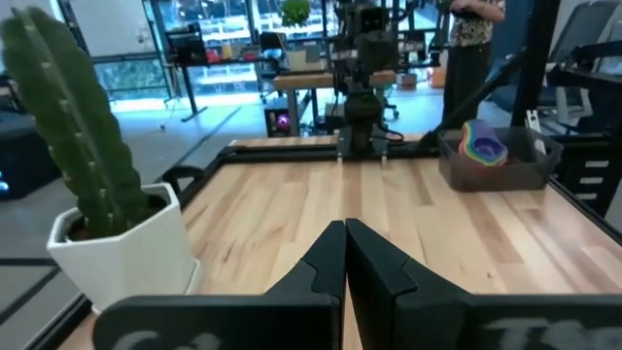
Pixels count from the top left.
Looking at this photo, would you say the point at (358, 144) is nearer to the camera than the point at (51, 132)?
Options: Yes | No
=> No
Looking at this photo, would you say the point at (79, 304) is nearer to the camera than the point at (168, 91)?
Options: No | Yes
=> Yes
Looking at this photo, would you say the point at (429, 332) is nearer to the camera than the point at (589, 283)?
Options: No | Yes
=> Yes
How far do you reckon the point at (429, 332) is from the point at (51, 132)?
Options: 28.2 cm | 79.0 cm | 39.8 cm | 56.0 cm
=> 39.8 cm
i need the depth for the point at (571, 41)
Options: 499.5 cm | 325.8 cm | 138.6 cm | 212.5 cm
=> 212.5 cm
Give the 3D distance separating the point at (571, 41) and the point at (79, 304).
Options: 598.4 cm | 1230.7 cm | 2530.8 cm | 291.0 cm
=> 291.0 cm
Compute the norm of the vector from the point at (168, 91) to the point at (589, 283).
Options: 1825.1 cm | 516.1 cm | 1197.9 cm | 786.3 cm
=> 516.1 cm
